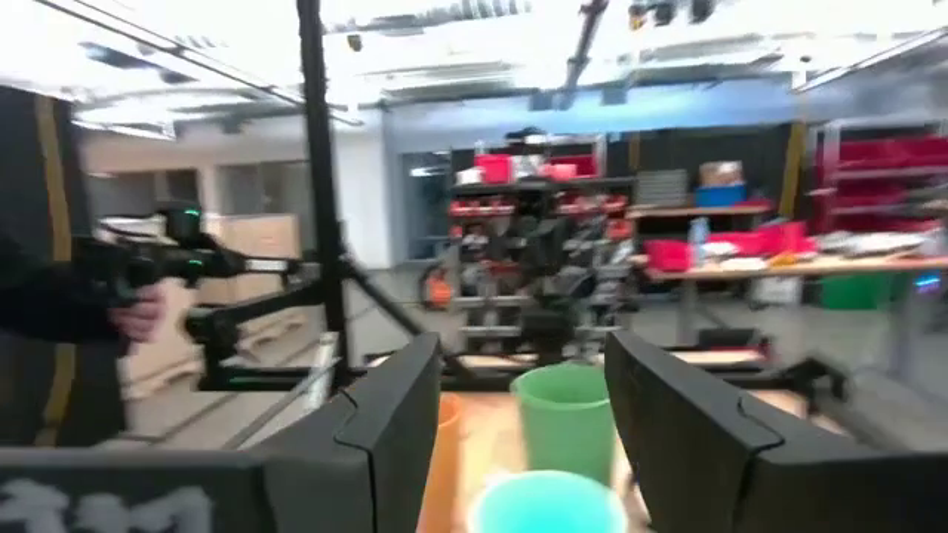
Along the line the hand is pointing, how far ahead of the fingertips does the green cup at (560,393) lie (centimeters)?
roughly 25.7 cm
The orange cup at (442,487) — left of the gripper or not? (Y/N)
Y
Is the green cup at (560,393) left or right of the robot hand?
right
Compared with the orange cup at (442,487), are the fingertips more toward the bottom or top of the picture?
top
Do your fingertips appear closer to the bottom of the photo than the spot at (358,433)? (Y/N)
N
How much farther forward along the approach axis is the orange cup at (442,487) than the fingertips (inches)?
roughly 7.9 in
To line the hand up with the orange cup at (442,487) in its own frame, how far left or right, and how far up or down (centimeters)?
left 3.8 cm / down 24.3 cm
